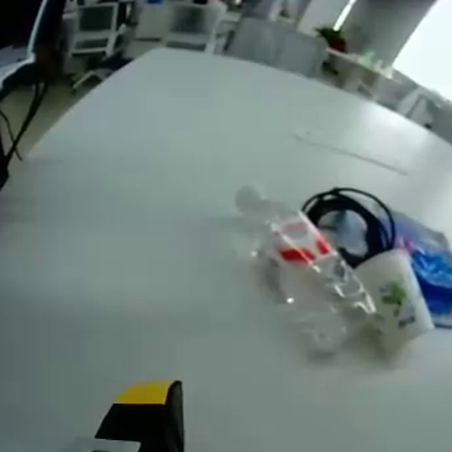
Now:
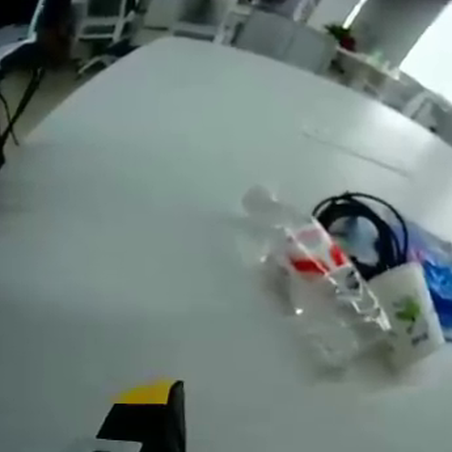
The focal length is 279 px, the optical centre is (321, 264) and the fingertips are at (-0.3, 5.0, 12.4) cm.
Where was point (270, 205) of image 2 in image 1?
[259, 203]
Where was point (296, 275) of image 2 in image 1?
[285, 266]
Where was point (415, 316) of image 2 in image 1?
[402, 300]
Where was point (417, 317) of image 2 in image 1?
[403, 301]
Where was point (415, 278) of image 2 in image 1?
[401, 264]
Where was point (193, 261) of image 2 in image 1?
[189, 259]
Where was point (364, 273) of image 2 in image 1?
[351, 261]
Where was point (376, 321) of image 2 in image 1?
[361, 305]
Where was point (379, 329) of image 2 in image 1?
[364, 312]
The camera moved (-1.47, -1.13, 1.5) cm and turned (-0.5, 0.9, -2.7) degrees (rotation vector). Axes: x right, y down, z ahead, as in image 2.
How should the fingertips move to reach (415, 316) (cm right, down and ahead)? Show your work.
In image 1: (402, 300)
Lens distortion: too large to triangulate
Estimated depth ≈ 22.4 cm
Right of the camera ≈ 8.0 cm
Down from the camera ≈ 4.4 cm
From the fingertips = (right, down, depth) − fingertips = (8.0, 4.4, 22.4) − (-0.3, 5.0, 12.4) = (8.3, -0.6, 10.0) cm
Between the fingers? no
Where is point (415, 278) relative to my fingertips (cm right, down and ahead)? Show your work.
In image 1: (401, 264)
Lens distortion: too large to triangulate
Estimated depth ≈ 23.9 cm
Right of the camera ≈ 8.5 cm
Down from the camera ≈ 1.2 cm
From the fingertips = (right, down, depth) − fingertips = (8.5, 1.2, 23.9) − (-0.3, 5.0, 12.4) = (8.8, -3.8, 11.5) cm
Between the fingers? no
